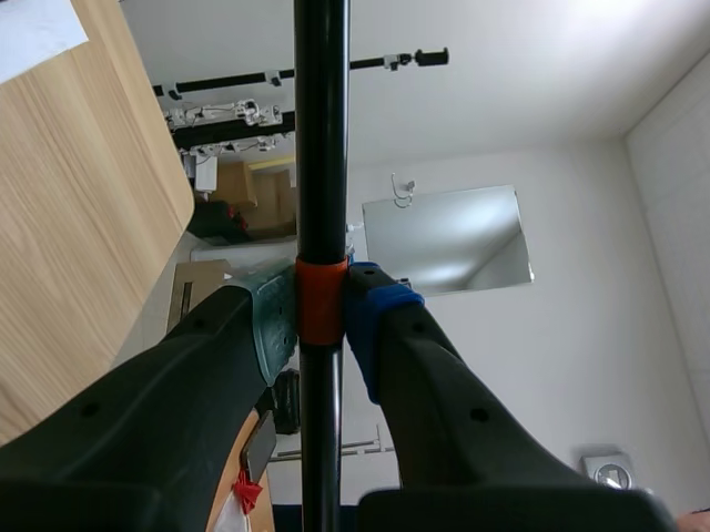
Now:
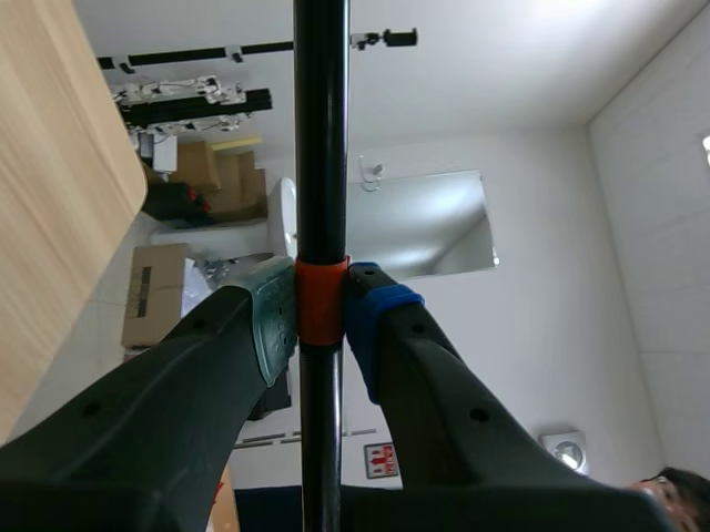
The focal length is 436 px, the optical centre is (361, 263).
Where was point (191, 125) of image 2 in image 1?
[230, 146]
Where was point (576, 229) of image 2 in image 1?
[615, 244]
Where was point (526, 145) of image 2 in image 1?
[561, 159]
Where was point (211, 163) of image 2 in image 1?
[248, 182]
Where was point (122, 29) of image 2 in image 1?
[169, 59]
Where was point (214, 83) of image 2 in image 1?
[253, 106]
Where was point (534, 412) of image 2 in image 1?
[572, 435]
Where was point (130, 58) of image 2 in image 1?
[177, 85]
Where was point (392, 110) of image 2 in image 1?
[424, 127]
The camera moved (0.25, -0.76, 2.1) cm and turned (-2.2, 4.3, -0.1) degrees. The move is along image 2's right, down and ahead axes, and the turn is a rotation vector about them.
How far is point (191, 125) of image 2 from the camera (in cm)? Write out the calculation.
Match in image 1: (230, 146)
Lens distortion: small
Corrected for the turn = (230, 146) rotated by (2.2, -4.3, 0.1) degrees = (192, 124)
Shift in x = 192 - 191 = 1 px, too small to triangulate
Depth by eye ~ 181.3 cm
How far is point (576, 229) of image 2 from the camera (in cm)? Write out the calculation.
Match in image 1: (615, 244)
Lens distortion: small
Corrected for the turn = (615, 244) rotated by (2.2, -4.3, 0.1) degrees = (574, 229)
Shift in x = 574 - 576 = -2 px, too small to triangulate
Depth by eye ~ 247.1 cm
